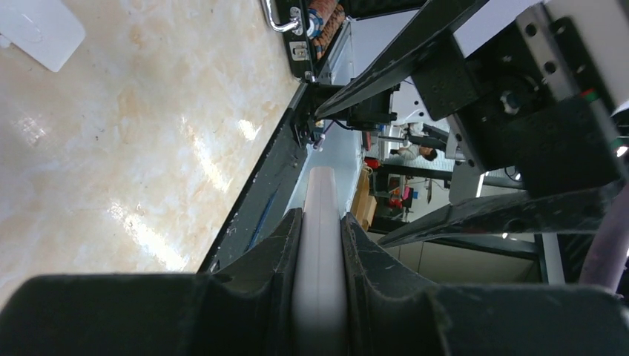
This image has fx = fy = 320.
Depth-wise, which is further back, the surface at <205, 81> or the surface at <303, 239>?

The surface at <205, 81>

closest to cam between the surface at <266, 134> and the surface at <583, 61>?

The surface at <583, 61>

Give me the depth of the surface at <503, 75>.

18.6 cm

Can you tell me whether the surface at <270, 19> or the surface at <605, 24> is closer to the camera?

The surface at <605, 24>

